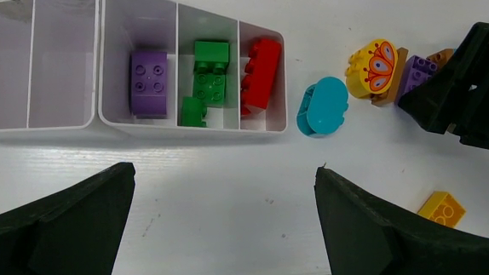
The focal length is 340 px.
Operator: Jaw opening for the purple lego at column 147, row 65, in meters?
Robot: 0.031 m
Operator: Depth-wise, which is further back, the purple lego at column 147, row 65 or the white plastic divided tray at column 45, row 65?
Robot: the purple lego
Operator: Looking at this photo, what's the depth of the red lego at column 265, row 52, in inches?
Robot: 11.9 in
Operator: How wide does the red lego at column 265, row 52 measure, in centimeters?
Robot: 2.6 cm
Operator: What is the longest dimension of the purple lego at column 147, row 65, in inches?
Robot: 2.4 in
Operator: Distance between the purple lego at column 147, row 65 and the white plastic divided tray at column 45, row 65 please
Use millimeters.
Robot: 89 mm
